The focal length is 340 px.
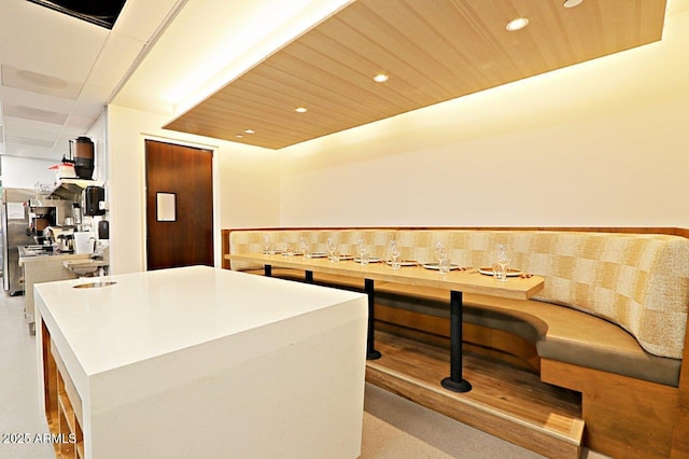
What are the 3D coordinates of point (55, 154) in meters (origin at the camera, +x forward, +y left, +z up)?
(7.21, 6.20, 1.60)

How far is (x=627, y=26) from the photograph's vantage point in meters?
2.10

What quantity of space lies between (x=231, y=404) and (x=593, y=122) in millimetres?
3203

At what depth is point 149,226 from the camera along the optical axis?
14.6 ft

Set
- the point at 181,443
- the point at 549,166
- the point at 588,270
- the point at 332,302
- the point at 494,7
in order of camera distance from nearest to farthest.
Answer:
the point at 181,443
the point at 332,302
the point at 494,7
the point at 588,270
the point at 549,166

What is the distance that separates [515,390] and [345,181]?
3291 millimetres

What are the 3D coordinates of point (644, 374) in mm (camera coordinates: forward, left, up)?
(1532, -1367, -660)

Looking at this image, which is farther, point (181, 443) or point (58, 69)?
point (58, 69)

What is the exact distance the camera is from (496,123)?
128 inches

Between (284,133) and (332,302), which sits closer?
(332,302)

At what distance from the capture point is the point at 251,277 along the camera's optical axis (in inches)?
73.2

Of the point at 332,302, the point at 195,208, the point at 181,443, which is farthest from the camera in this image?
the point at 195,208

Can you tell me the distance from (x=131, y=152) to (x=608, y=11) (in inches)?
190

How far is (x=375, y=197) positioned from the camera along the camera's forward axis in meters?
4.34

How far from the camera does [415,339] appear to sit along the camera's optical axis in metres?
3.02

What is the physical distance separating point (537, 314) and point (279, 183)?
4498mm

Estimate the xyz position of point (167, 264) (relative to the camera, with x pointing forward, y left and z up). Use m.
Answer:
(4.69, 2.47, -0.49)

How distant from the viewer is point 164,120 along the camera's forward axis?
4.57m

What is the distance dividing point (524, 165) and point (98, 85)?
4.48 m

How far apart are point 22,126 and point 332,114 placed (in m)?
4.96

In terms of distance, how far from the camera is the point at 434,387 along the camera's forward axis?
209 cm

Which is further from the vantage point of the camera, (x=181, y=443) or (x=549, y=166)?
(x=549, y=166)

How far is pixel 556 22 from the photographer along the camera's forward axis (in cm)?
203
